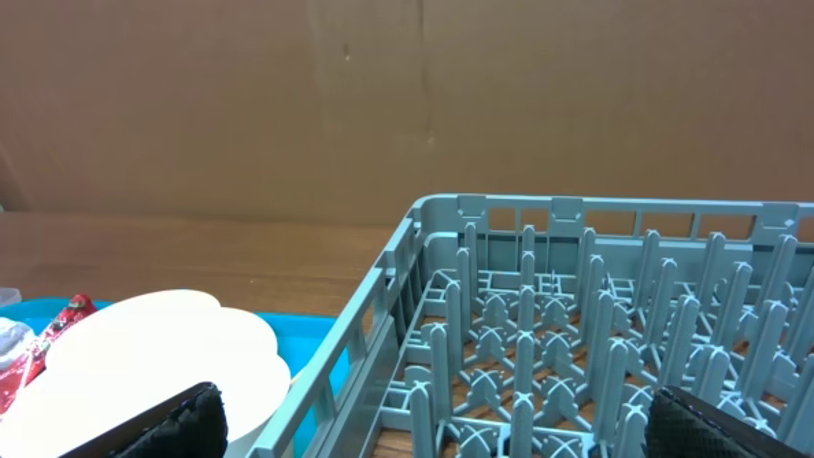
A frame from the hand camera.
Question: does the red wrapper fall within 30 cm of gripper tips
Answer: nope

